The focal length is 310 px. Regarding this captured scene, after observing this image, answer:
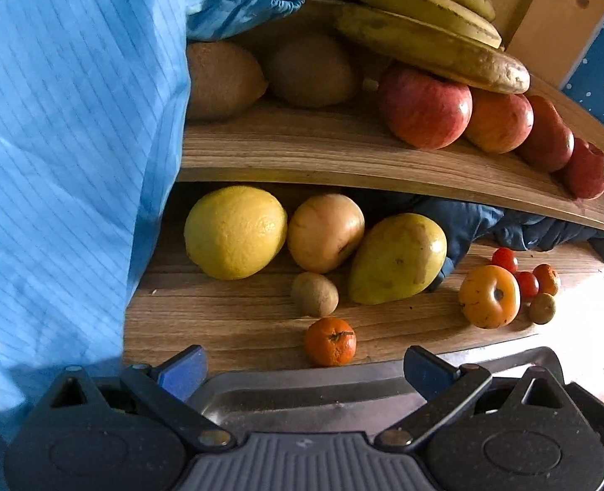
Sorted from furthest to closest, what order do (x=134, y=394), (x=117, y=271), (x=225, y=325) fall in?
(x=225, y=325)
(x=117, y=271)
(x=134, y=394)

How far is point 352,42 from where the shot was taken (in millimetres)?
161

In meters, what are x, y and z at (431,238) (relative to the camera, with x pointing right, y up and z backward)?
(0.077, 0.005, -0.172)

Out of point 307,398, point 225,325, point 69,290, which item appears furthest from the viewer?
point 225,325

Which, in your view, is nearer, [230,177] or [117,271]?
[117,271]

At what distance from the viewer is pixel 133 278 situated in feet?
0.54

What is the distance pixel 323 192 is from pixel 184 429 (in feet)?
0.50

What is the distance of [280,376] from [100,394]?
10.0 cm

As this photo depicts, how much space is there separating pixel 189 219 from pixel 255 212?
3.7 cm

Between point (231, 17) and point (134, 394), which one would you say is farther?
point (231, 17)

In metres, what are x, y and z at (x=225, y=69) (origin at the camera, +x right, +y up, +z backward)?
(-0.042, 0.099, -0.149)

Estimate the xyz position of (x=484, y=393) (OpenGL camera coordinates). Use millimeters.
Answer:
(57, -44, -75)

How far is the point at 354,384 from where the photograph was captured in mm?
155

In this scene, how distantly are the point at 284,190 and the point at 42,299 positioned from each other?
0.475 ft

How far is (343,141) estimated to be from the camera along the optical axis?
0.18 meters

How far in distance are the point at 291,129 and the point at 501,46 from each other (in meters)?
0.20

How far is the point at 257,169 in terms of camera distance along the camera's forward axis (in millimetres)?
161

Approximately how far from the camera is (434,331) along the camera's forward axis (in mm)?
195

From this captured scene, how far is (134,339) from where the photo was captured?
160 millimetres

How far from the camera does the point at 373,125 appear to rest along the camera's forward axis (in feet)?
0.63

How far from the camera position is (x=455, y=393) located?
7.3cm

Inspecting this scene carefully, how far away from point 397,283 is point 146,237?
0.15 m

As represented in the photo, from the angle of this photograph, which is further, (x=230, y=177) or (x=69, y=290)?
(x=230, y=177)
